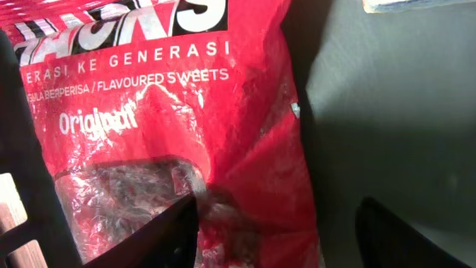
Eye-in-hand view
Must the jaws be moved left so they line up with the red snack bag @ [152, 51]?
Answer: yep
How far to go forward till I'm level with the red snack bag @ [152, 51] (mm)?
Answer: 13 millimetres
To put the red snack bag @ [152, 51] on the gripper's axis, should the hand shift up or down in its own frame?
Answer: up
